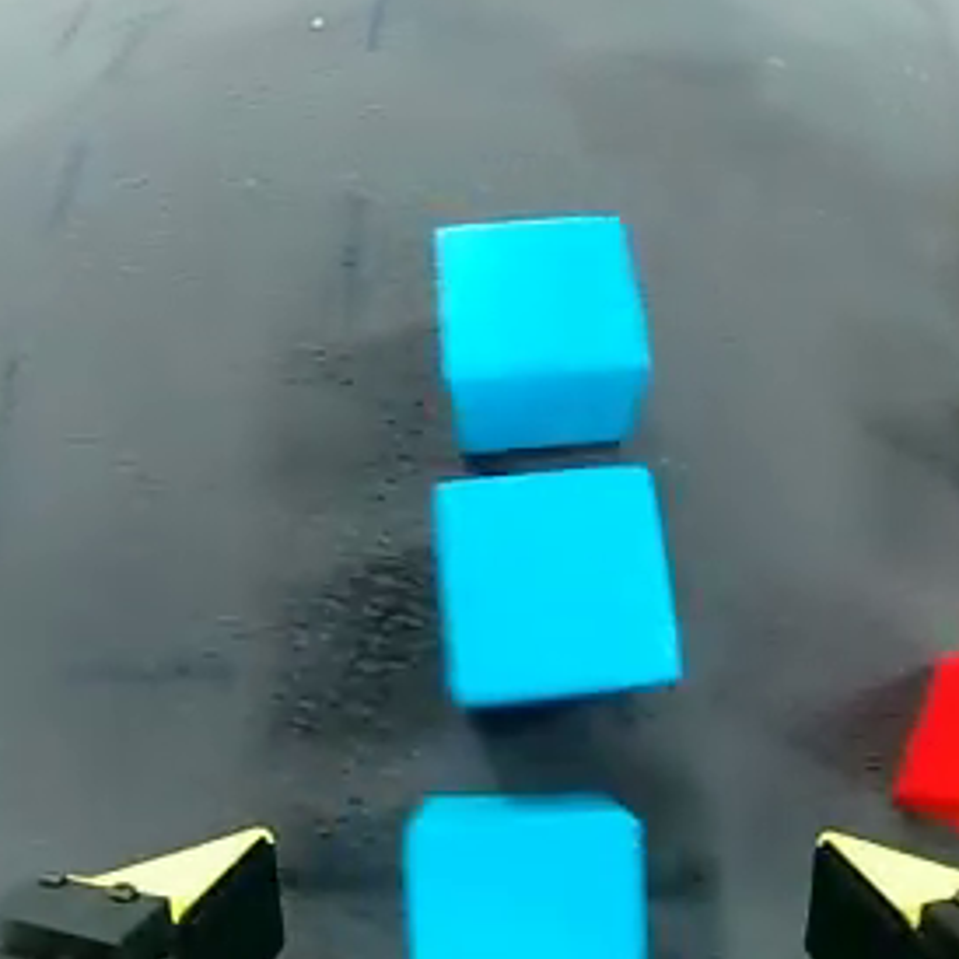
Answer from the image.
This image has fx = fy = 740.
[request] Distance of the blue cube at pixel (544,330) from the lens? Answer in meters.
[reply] Maybe 0.107 meters.
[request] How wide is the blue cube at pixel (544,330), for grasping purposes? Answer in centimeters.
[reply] About 3.1 centimeters across.
